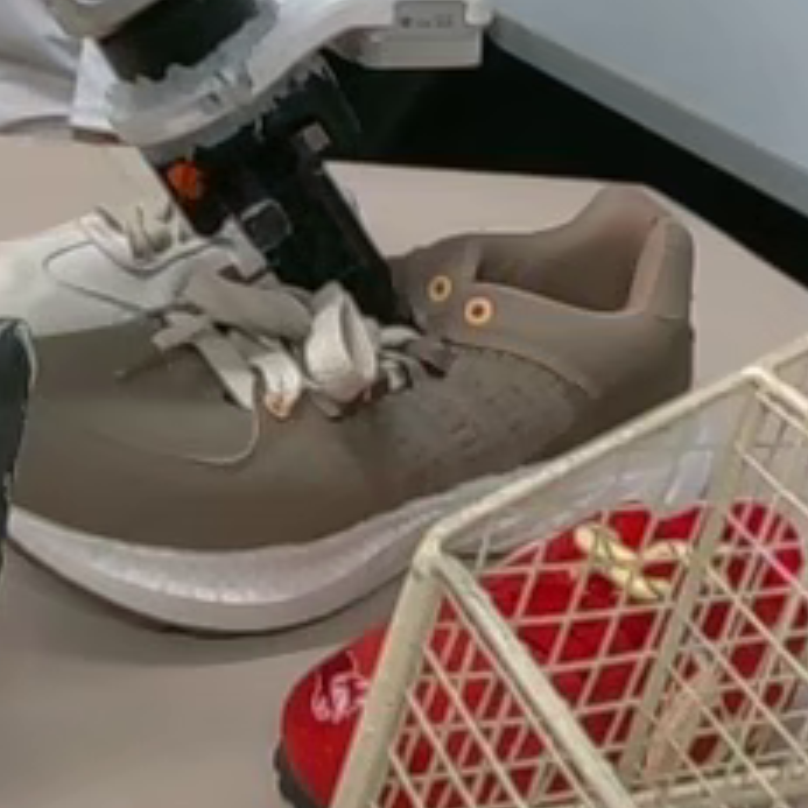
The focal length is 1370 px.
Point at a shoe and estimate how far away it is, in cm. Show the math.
Position in the image: (246, 456)
Opposite edges: (330, 287), (390, 578)
Span in pixels = √((390 - 330)² + (578 - 287)²) = 297 px
Physical span ≈ 8.0 cm
Depth = focal length · physical span / span in pixels = 1370 · 8.0 / 297 = 36.9 cm
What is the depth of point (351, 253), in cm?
38.5
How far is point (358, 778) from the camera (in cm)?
26.1
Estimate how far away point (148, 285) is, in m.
0.384
